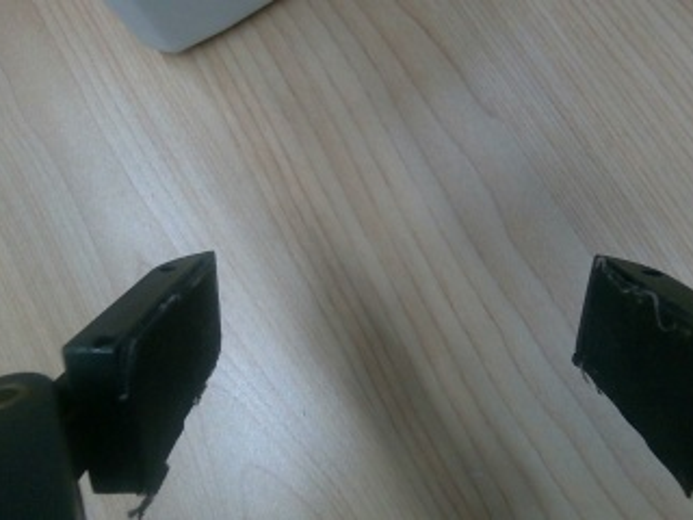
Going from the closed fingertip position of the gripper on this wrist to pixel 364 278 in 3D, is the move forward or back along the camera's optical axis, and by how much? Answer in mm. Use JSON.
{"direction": "forward", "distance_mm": 41}

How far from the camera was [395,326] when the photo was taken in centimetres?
15.0

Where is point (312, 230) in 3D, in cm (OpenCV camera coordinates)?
(-1.1, -1.0, 15.6)

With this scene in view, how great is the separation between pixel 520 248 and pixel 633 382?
7.3 cm

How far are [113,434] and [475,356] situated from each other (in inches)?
4.34

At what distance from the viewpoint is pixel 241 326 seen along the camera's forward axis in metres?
0.153

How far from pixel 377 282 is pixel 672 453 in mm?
92

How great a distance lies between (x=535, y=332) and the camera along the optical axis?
0.486ft

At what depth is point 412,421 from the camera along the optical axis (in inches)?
5.78

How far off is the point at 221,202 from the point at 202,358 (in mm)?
79

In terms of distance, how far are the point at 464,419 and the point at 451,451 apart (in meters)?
0.011

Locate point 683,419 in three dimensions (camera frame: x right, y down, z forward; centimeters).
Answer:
(5.2, 2.5, 7.2)

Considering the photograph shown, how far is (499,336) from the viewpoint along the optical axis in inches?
5.84

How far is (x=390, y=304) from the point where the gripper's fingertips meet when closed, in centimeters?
4.0

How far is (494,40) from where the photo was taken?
0.525ft

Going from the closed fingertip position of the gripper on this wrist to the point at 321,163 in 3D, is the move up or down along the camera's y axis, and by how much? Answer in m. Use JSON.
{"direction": "up", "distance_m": 0.041}

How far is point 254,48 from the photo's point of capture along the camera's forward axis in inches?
6.47

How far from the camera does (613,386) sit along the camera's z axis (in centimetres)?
8.8

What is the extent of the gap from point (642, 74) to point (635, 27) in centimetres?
1.7

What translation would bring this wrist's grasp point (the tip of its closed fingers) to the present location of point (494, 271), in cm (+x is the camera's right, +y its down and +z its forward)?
(3.8, -0.5, 3.9)

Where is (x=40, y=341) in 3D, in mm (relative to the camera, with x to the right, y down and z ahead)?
(-102, 27, 155)

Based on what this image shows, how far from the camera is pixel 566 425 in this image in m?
0.144
